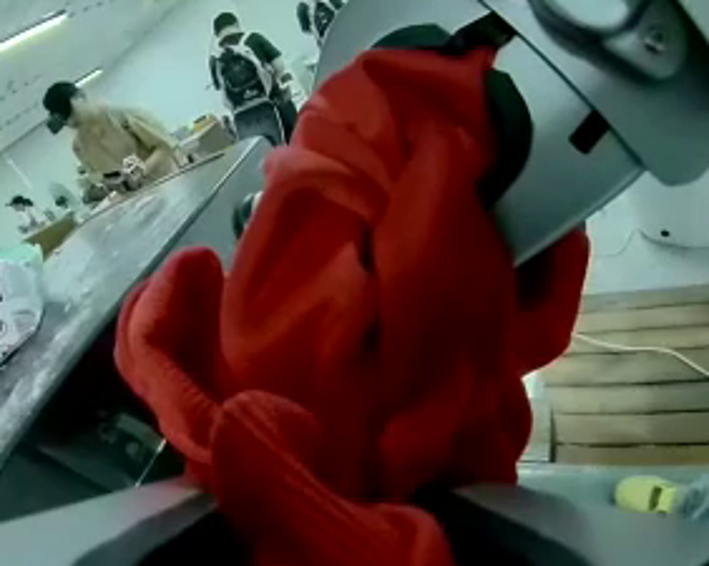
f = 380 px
### Any idea how far the red garment at (355, 386) is from the spot at (56, 481)?
About 23.4 centimetres

### Any idea how far the spot at (56, 6) is from the spot at (353, 295)?
About 456.2 centimetres

### Any idea how far the spot at (612, 157) is from the spot at (554, 210)?
About 1.9 centimetres

### Any idea how far the spot at (280, 348) is from the spot at (252, 237)?
About 3.3 centimetres

### Checking: how far is the spot at (56, 6) from my camera right now?
About 248.2 centimetres

